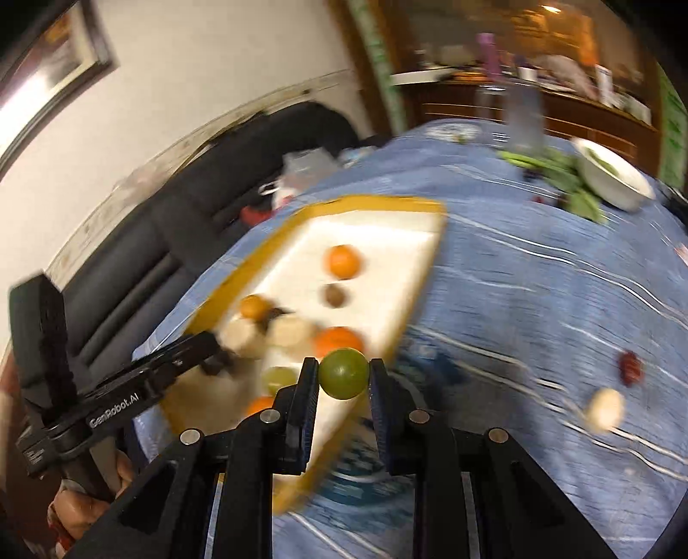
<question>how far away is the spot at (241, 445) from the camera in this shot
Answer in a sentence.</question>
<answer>The estimated depth of the spot at (241, 445) from the camera is 0.063m.</answer>
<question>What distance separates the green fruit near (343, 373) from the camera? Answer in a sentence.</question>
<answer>Looking through the camera, the green fruit near (343, 373) is about 0.115m away.</answer>
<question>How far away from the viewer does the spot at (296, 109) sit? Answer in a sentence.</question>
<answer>Along the camera's viewing axis, the spot at (296, 109) is 1.008m out.</answer>
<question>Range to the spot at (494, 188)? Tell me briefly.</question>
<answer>The spot at (494, 188) is at a depth of 0.295m.</answer>
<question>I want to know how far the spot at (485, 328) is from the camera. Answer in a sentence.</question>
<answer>Seen from the camera, the spot at (485, 328) lies at a depth of 0.181m.</answer>
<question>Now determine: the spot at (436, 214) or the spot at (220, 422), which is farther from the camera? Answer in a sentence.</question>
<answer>Between the spot at (436, 214) and the spot at (220, 422), the object deeper in the scene is the spot at (436, 214).</answer>
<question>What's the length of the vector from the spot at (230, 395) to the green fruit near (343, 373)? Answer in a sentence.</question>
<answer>The actual distance between the spot at (230, 395) and the green fruit near (343, 373) is close to 0.147m.</answer>
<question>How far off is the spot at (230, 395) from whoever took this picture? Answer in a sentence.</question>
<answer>The z-distance from the camera to the spot at (230, 395) is 0.209m.</answer>
